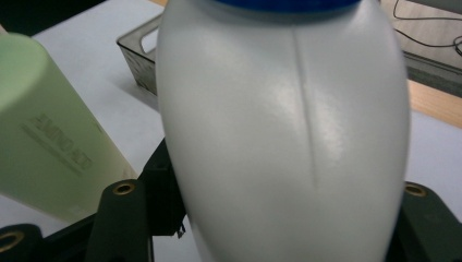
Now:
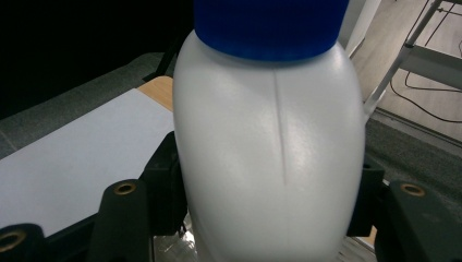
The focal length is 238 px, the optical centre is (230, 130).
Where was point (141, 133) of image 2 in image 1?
[135, 18]
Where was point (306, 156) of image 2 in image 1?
moved
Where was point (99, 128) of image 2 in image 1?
[101, 17]
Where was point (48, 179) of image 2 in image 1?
[67, 47]
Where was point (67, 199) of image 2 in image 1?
[84, 56]
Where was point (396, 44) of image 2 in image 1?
out of view
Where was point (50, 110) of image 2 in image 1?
hidden
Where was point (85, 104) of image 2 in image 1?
hidden
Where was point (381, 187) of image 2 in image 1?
on the gripper
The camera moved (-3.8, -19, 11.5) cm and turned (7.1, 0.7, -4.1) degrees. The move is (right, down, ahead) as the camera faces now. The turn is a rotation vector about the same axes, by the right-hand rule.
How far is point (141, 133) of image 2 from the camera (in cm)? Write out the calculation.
Same point in image 1: (135, 18)
Lens distortion: small
Without the rotation = (135, 18) rotated by (-7.1, -0.7, 4.1) degrees = (143, 46)
Shift in y = 46 - 133 = -87 px
Pixels from centre = 46 - 130 = -84 px
Depth = (focal length * move down - pixels from centre * move ahead) / shift = (238 * (-19) - (-84) * 11.5) / (-87) = (-4522 - (-966)) / (-87) = -3556 / (-87) = 40.9 cm
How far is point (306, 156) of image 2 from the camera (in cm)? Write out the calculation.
Same point in image 1: it moved, so can't triangulate
Depth ~ 6.2 cm
